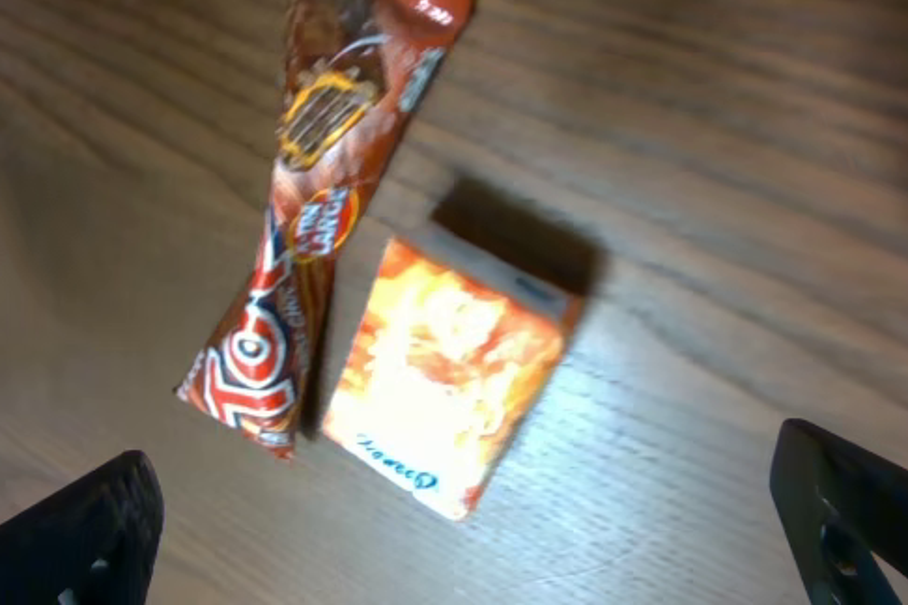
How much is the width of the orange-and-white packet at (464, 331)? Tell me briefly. In reality, the orange-and-white packet at (464, 331) is 51 millimetres wide.
